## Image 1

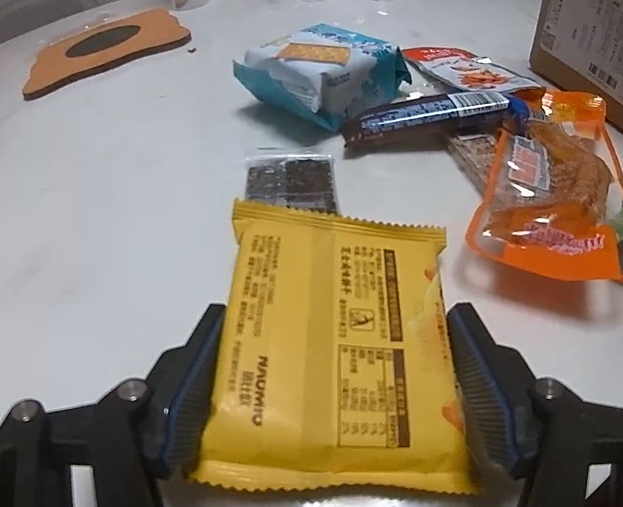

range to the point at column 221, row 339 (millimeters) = 106
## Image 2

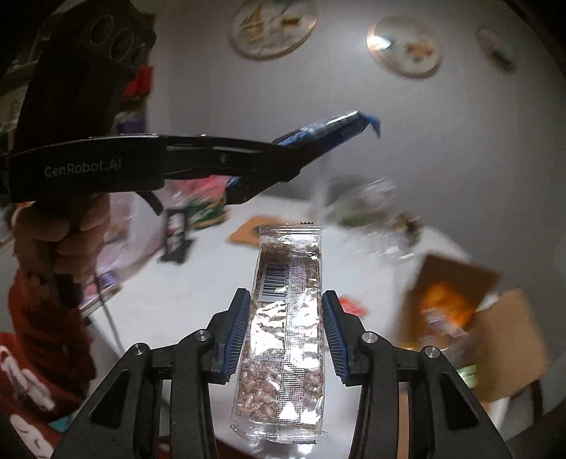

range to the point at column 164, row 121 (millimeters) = 1323
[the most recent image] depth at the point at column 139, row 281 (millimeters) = 405
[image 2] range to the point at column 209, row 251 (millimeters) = 543
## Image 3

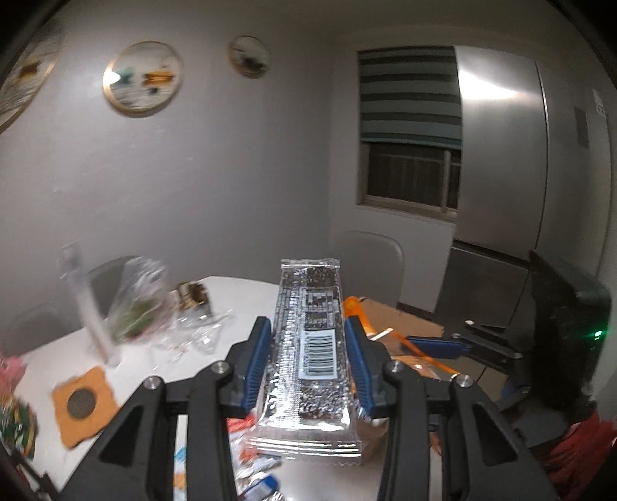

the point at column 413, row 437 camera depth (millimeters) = 46
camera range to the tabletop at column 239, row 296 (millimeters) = 679
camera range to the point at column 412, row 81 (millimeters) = 1285
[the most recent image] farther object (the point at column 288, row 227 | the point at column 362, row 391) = point at column 288, row 227
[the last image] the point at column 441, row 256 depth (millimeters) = 1596
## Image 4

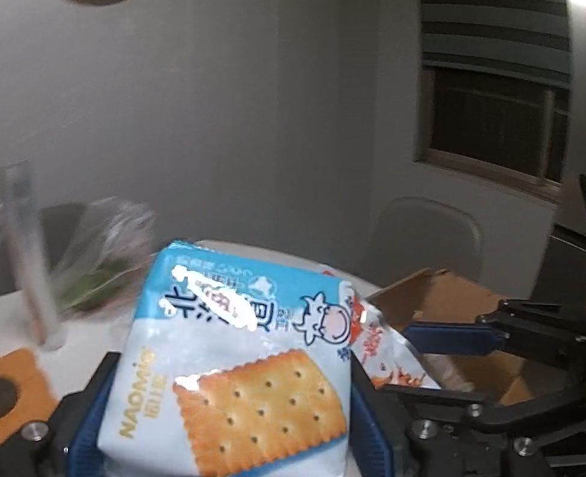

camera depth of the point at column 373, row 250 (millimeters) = 1255
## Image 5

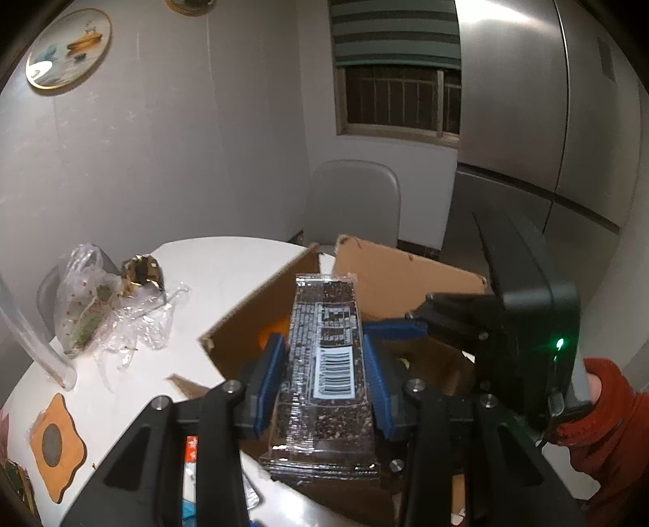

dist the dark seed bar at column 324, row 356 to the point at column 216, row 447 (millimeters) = 76
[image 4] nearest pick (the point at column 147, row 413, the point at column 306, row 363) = point at column 147, row 413
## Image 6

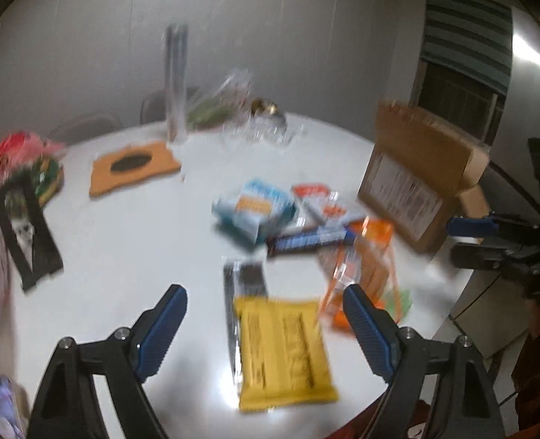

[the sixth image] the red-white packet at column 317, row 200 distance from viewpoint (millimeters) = 329
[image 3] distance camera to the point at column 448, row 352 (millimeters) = 165
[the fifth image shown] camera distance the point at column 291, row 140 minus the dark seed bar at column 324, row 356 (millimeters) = 1416
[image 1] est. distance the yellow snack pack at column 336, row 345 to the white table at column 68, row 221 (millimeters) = 155
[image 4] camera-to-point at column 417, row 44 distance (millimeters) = 1693
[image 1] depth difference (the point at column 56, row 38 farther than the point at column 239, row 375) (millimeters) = 313
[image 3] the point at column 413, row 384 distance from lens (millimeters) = 66
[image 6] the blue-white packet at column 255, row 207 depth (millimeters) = 249
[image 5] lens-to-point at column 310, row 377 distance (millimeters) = 112
